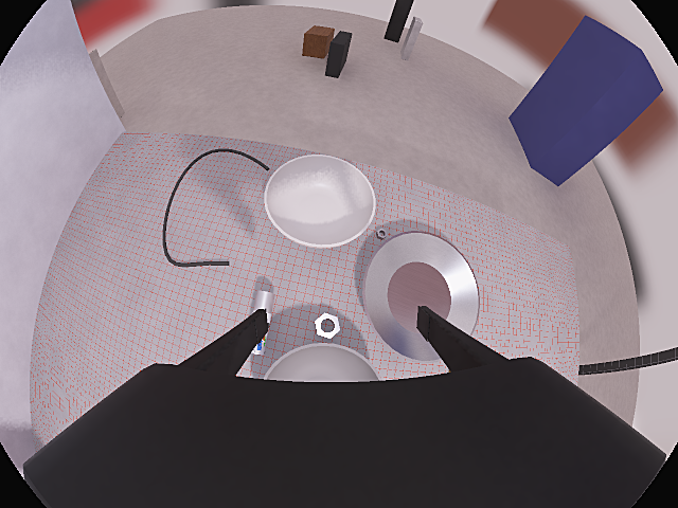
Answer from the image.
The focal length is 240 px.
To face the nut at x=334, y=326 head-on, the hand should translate 0.3 in to the left and 1.8 in down.
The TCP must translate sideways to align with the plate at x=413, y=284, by 3.7 in to the right.
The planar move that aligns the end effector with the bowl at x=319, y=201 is 1.2 in to the left and 4.0 in up.
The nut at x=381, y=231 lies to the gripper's right.
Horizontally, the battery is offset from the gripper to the left.
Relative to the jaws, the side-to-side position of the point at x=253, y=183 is 5.0 in to the left.
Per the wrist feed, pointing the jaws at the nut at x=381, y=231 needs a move up.
